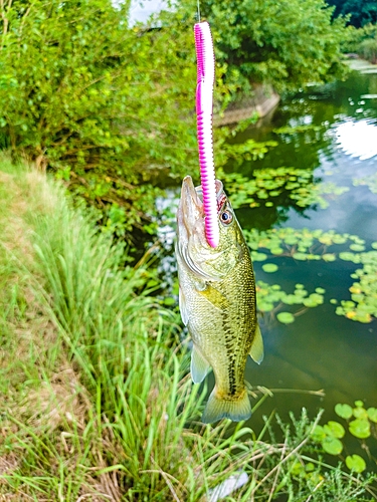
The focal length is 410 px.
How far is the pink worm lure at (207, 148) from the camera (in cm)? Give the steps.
Opposite edges: (204, 21), (210, 245)
Physical size ≈ 27.3 cm
Size in pixels = √((210 - 204)² + (245 - 21)²) = 224 px
Depth = focal length × physical size / size in pixels = 410 × 27.3 / 224 = 50.0 cm
